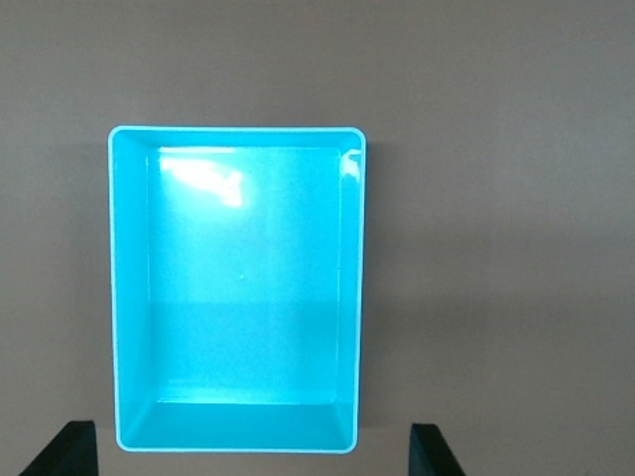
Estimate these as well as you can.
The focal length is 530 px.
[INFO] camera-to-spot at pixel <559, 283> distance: 64 centimetres
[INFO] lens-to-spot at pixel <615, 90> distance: 62 centimetres
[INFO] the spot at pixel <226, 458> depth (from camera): 63 centimetres
